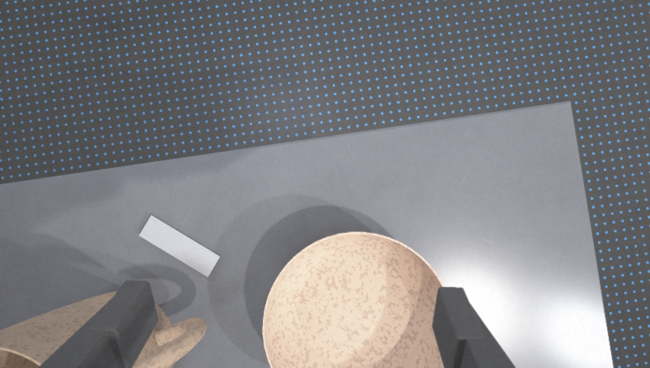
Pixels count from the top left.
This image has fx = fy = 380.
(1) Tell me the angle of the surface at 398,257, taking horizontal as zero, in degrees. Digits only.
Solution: 53
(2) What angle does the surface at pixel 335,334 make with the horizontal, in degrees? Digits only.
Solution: 0
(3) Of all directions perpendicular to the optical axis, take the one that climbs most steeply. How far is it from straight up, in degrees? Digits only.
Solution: 89
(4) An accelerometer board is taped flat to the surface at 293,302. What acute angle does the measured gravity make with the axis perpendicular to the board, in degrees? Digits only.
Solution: 44
